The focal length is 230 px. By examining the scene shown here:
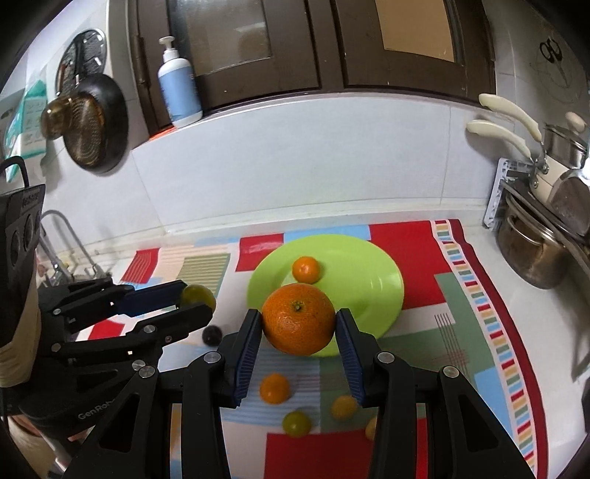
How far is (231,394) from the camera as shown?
0.06 meters

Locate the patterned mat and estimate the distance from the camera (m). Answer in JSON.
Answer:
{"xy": [479, 295], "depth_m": 0.261}

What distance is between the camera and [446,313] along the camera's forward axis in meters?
0.26

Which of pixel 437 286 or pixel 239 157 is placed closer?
pixel 437 286

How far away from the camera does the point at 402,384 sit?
0.06 metres

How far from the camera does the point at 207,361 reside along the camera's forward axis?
7.1 cm

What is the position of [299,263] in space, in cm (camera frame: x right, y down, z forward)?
(0.1, 1.4, 32.0)

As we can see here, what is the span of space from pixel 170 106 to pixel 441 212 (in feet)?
1.75

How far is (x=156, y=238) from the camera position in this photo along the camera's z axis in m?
0.44

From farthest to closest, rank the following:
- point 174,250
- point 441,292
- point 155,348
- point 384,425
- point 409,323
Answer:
point 174,250, point 441,292, point 409,323, point 155,348, point 384,425

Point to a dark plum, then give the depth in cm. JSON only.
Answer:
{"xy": [212, 334], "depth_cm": 26.0}

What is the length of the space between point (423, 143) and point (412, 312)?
0.28m

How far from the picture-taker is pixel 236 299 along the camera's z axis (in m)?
0.33

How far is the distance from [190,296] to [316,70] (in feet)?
1.30

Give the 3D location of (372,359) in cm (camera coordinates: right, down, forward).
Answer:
(2.7, 3.9, 7.5)

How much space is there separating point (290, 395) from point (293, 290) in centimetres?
16.8

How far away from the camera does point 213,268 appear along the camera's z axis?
0.40 m

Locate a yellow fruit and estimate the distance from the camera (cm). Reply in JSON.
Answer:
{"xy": [344, 407], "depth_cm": 17.8}

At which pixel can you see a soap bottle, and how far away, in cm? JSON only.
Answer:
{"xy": [179, 88], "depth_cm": 26.3}

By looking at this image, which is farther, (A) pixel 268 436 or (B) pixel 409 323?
(B) pixel 409 323

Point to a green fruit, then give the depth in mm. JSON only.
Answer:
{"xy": [297, 423], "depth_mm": 171}

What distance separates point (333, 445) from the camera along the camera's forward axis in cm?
16.3

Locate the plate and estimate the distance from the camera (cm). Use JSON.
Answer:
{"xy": [372, 269], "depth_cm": 32.4}
